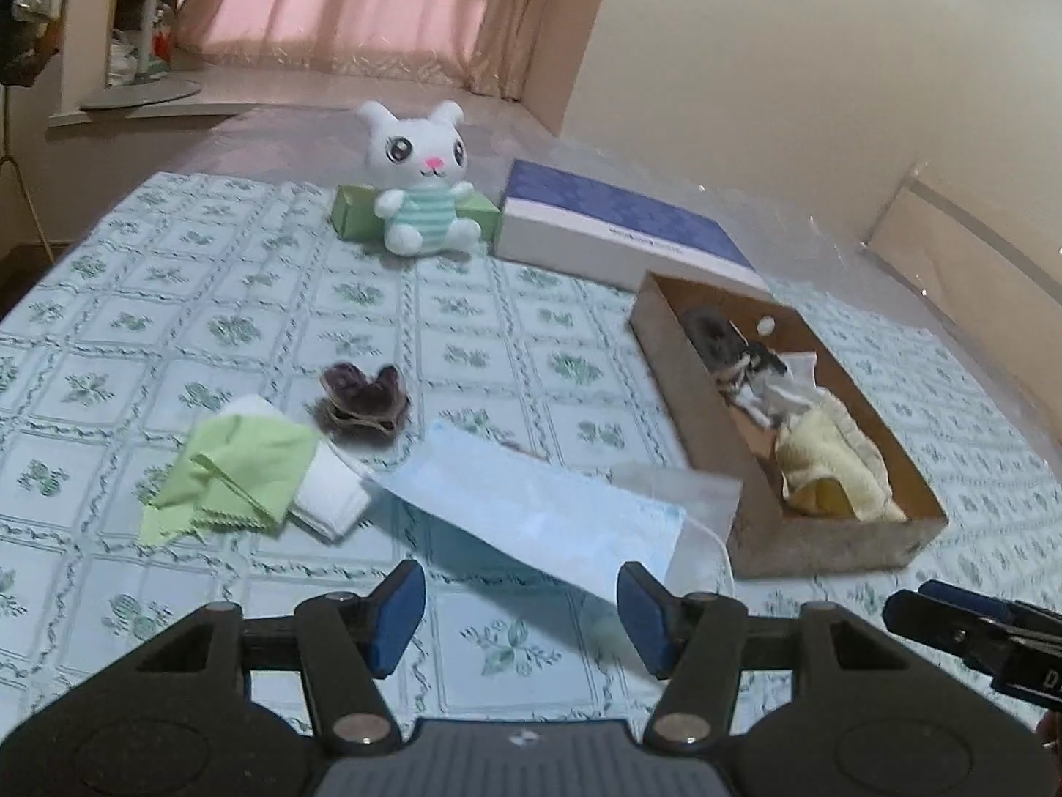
### A gripper starting at the camera moves straight at a fixed speed. Which of the plush rabbit or the light blue face mask takes more time to reach?
the plush rabbit

### Which way should the gripper drift, left or right, to bump into the green cloth seen at (238, 472)?
left

### If the photo were rotated a quarter turn clockwise, would the green cloth seen at (238, 472) end up nearer the bottom or top?
top

